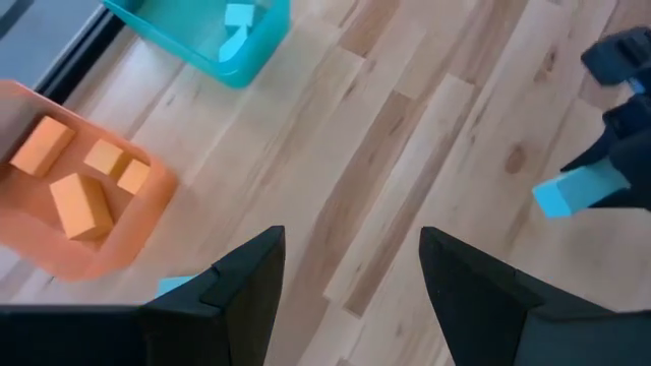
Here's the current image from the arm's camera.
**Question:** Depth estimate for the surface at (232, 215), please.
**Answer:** About 34.1 cm.

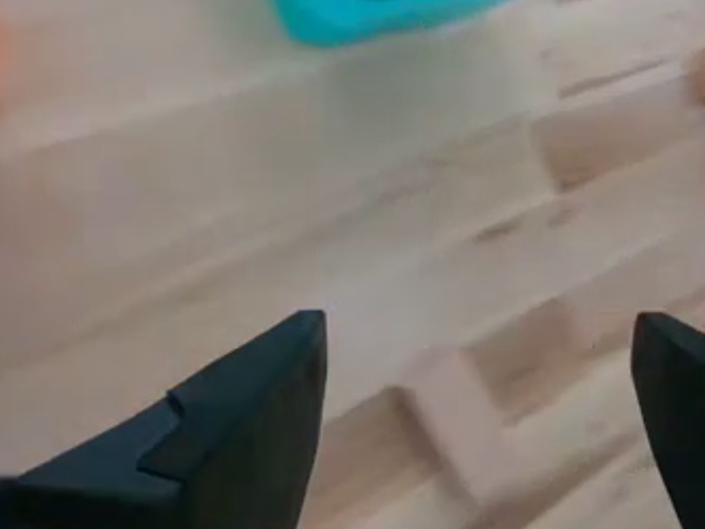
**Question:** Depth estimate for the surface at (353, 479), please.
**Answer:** About 28.2 cm.

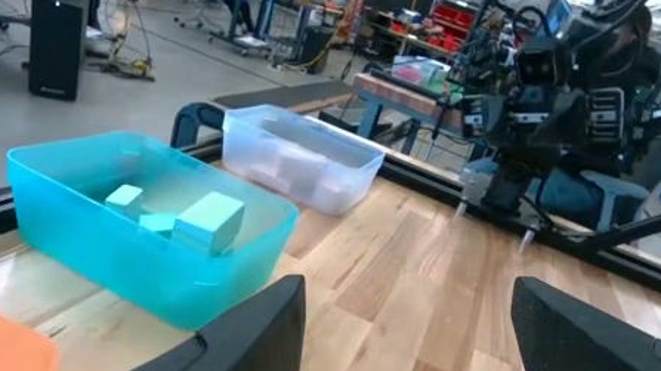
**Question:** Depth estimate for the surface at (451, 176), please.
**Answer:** About 82.1 cm.

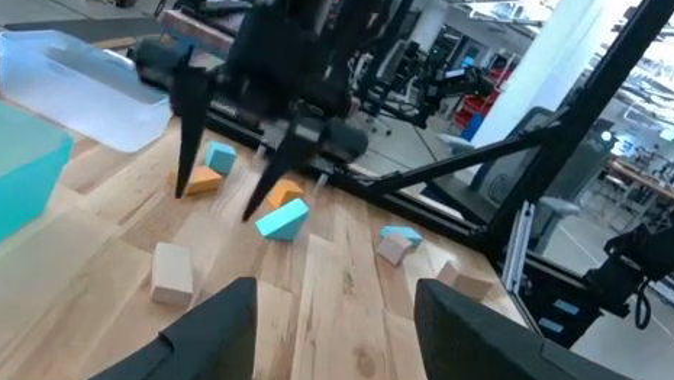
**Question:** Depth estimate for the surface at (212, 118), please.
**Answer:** About 73.7 cm.

